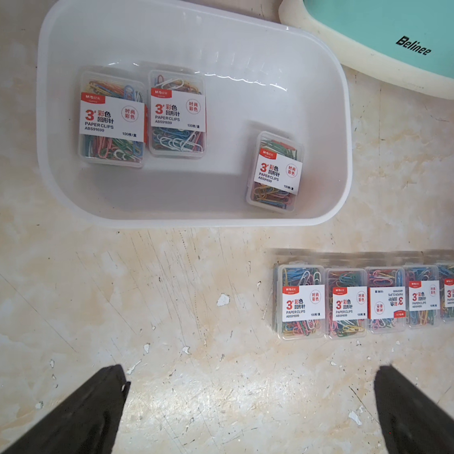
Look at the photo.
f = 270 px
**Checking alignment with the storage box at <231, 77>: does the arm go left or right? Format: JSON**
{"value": "left"}

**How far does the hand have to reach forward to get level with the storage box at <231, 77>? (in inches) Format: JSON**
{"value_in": 9.9}

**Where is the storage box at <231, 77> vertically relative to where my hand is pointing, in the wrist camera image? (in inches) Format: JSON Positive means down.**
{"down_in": -3.8}

